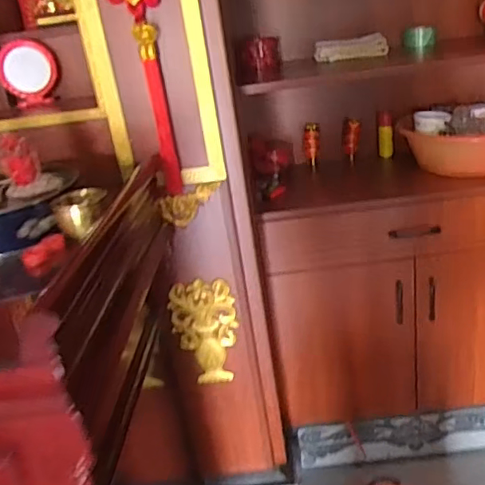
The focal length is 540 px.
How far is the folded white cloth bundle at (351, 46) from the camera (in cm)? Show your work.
Endpoints: (313, 52), (388, 43)
Actual size ≈ 20.7 cm
Apparent size = √((388 − 313)² + (52 − 43)²) = 76 px
Depth = focal length × actual size / apparent size = 540 × 20.7 / 76 = 147.1 cm
